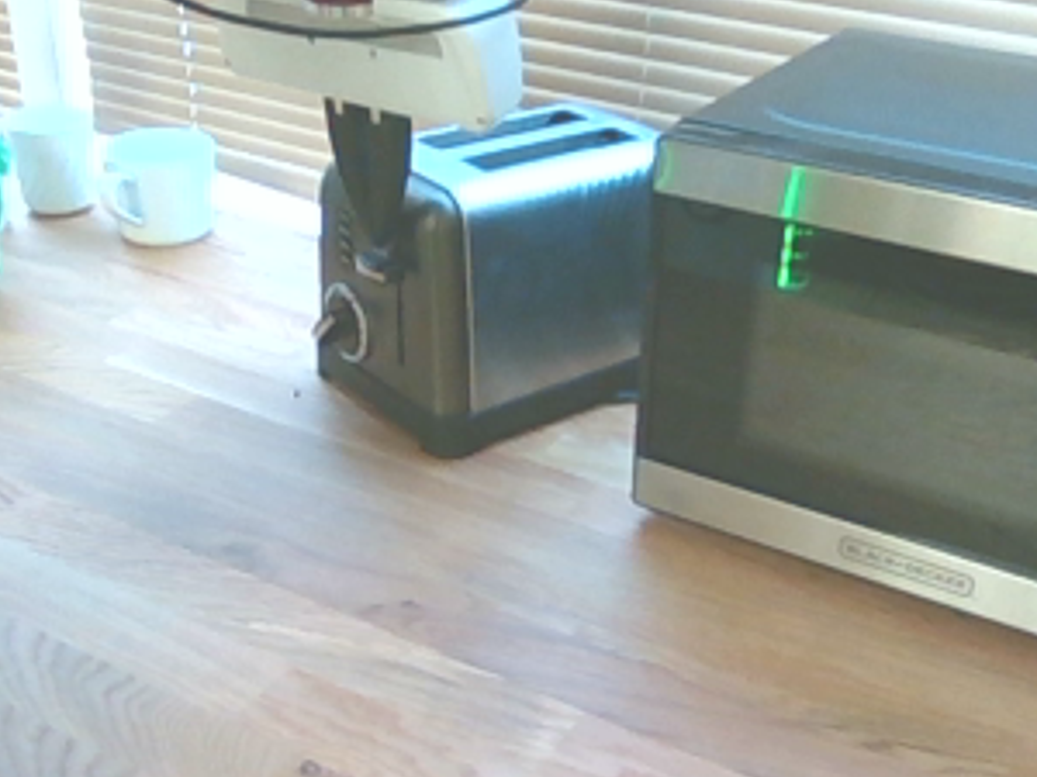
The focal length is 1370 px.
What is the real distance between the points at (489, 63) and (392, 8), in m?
0.063
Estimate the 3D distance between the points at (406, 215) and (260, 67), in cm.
12.2
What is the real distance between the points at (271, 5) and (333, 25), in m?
0.046
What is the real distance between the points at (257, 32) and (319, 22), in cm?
4.9
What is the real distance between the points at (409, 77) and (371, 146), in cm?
6.7
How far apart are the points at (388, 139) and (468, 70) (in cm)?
8.9
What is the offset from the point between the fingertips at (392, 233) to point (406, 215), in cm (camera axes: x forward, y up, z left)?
-1.1, 0.9, -0.9
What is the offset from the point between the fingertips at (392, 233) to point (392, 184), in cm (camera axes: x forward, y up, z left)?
-3.9, 2.3, -0.3
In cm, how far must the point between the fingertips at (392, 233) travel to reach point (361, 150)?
6.1
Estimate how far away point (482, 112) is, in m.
0.737
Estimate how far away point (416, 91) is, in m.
0.756
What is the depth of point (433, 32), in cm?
73.0
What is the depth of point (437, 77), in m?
0.742
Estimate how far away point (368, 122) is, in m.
0.800
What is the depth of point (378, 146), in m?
0.806
